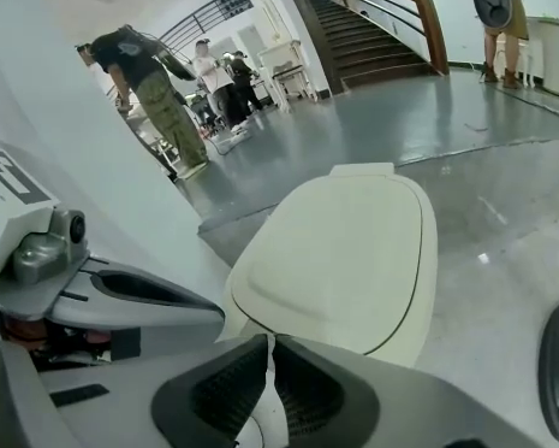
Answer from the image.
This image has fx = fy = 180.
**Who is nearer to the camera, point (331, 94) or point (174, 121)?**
Point (174, 121).

